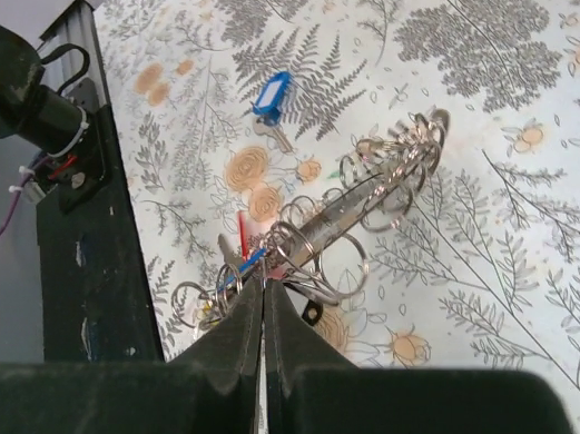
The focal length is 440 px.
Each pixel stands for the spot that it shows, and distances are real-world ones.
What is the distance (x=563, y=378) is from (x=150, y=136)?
1.244 feet

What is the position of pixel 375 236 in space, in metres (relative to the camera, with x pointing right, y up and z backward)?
(0.051, -0.012, -0.264)

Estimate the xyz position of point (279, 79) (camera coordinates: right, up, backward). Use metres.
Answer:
(-0.009, 0.112, -0.360)

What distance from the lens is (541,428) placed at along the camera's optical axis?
0.031 meters

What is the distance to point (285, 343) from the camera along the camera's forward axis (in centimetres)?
8.8

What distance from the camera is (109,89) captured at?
1.689ft

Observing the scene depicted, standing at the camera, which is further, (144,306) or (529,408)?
(144,306)

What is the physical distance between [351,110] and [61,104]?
0.322m

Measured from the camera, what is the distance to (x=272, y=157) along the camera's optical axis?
33.4 cm

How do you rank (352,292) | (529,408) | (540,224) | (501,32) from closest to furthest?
1. (529,408)
2. (540,224)
3. (352,292)
4. (501,32)

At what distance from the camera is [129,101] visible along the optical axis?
0.477 meters

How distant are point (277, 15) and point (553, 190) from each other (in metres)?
0.289

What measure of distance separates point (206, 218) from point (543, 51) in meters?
0.247

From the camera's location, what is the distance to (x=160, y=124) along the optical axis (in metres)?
0.427

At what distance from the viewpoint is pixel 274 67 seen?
1.240 ft

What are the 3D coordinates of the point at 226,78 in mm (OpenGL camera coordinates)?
(-59, 128, -405)

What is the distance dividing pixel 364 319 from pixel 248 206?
0.125 m

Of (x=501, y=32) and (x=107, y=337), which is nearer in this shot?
(x=501, y=32)

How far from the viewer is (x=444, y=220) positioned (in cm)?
24.7

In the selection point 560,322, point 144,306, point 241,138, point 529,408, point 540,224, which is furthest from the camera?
point 241,138

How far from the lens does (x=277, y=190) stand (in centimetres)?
31.6

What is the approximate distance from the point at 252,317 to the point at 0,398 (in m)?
0.075

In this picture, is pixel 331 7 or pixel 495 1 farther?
pixel 331 7
